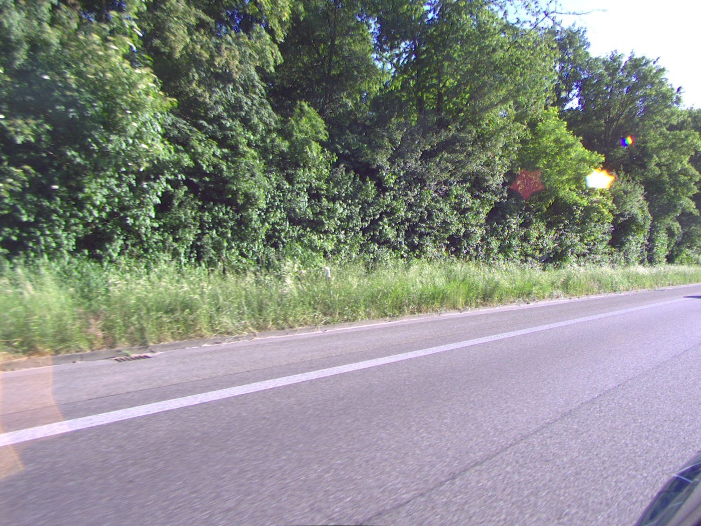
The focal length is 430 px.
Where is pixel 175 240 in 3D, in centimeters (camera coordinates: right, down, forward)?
(-474, -58, 1160)

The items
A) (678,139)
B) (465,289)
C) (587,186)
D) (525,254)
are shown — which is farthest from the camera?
(678,139)

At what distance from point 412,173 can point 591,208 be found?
50.3ft

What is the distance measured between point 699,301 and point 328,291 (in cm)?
1494

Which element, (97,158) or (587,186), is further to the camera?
(587,186)

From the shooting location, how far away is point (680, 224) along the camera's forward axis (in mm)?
39454

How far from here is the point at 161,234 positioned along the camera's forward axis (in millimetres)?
11153

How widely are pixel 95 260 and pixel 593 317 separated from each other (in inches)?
501

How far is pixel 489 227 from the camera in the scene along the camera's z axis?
21.2 meters

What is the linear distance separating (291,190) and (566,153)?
1750cm

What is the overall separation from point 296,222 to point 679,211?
45.2 meters

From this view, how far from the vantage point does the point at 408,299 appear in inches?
459

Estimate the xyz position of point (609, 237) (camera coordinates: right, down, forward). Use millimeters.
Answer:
(17987, -1720, 30776)

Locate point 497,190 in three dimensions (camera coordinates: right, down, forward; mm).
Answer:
(7352, -3489, 21936)

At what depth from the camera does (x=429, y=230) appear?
1825 cm

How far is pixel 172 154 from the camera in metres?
11.1

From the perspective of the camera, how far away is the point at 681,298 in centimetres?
1823

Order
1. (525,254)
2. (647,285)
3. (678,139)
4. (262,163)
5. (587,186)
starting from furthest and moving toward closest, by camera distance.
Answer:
(678,139)
(587,186)
(647,285)
(525,254)
(262,163)

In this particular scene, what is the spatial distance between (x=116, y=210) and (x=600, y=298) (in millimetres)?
17171

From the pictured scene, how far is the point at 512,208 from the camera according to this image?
868 inches

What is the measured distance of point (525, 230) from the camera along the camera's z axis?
74.9 ft

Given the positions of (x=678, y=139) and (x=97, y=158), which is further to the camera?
(x=678, y=139)

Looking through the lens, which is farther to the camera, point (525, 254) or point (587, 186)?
point (587, 186)
